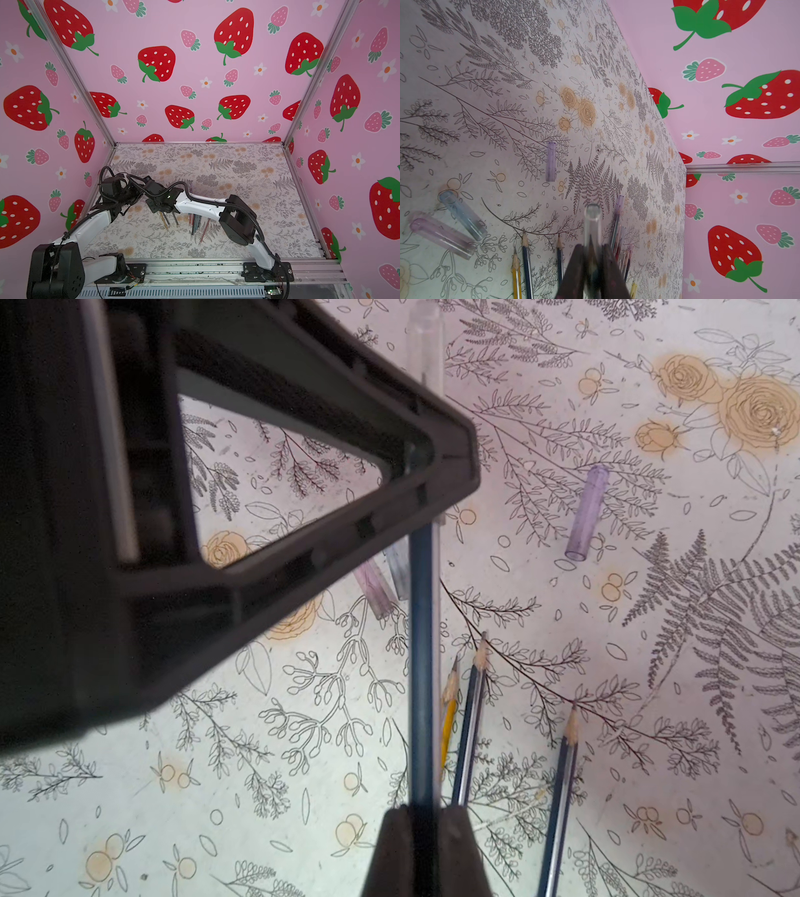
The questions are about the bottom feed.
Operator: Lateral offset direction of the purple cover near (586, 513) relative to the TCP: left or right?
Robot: right
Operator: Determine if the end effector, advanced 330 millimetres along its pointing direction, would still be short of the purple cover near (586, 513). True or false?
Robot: false
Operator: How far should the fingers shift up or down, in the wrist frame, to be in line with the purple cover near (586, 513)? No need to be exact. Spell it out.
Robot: up twenty-four millimetres
